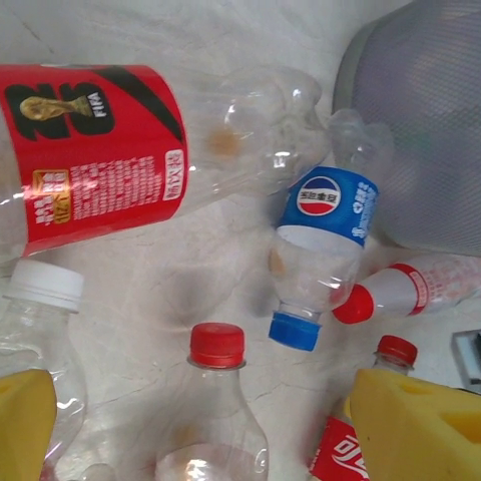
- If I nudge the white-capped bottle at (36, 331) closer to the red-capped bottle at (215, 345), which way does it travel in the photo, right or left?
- right
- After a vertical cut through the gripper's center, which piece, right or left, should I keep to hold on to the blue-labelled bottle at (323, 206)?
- right
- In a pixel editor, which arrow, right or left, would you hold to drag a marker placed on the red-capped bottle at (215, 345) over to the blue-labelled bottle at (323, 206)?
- right
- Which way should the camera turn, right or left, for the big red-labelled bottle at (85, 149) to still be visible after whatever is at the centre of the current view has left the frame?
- left
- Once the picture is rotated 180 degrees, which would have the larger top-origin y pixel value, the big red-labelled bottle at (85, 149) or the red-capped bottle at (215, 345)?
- the big red-labelled bottle
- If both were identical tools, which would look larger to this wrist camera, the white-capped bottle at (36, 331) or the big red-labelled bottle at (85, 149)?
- the big red-labelled bottle
